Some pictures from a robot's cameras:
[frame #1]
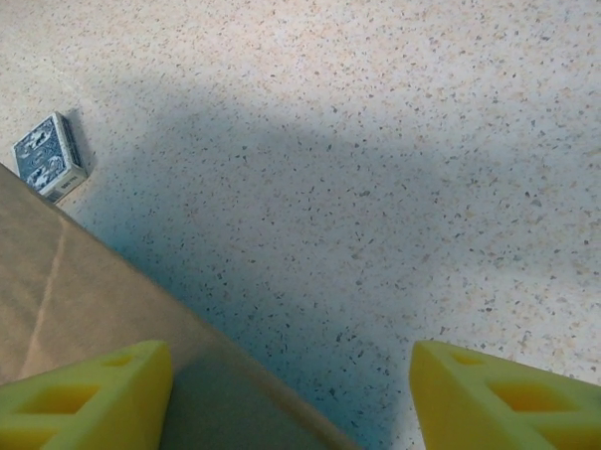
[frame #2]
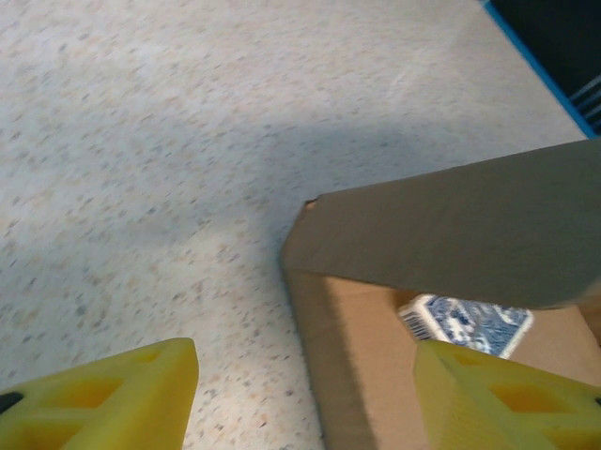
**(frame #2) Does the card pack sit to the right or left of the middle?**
right

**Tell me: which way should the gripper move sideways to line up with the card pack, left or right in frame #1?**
left

